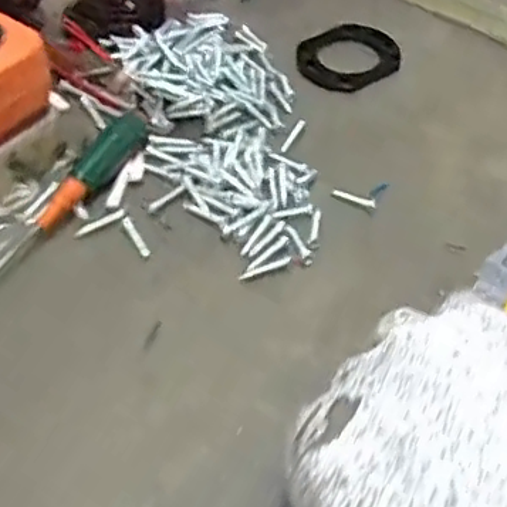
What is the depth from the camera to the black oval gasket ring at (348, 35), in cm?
45.5
